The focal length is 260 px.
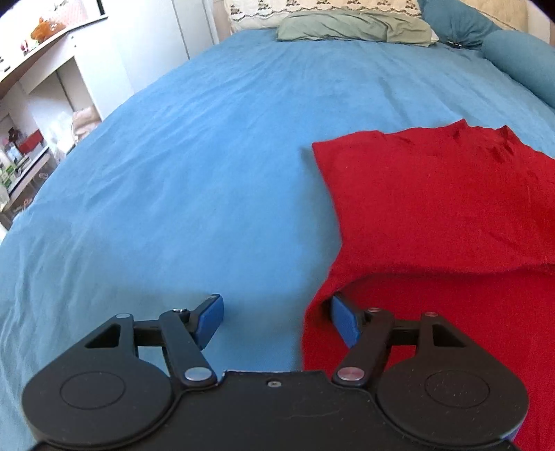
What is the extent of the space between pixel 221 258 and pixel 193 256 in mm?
22

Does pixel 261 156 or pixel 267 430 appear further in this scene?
pixel 261 156

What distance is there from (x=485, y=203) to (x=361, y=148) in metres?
0.124

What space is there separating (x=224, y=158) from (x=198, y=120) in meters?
0.127

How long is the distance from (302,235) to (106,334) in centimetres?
13.7

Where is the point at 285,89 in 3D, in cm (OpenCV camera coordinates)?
(1.5, -24.6, 36.5)

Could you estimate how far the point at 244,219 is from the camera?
0.196 metres

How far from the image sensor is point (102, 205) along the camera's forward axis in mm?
236

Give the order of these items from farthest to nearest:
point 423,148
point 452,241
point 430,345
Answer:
1. point 423,148
2. point 452,241
3. point 430,345

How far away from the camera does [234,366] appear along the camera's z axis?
12.9 cm

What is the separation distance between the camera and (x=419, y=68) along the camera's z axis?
0.430m

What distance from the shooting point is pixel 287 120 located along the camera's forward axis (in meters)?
0.291

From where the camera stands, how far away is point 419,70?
0.421 metres

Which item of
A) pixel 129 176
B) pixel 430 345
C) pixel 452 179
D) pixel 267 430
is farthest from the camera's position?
pixel 129 176

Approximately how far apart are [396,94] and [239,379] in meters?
0.419

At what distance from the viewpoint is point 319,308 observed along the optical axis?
0.139 metres

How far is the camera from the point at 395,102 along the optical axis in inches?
12.00

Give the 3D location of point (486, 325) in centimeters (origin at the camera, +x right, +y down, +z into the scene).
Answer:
(12.9, 5.1, 11.5)

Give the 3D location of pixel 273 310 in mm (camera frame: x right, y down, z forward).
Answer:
(-2, 39, 148)

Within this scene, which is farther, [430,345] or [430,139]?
[430,139]

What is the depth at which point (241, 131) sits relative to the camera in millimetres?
287

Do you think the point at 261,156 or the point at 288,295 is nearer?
the point at 288,295

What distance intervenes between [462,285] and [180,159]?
0.288 metres
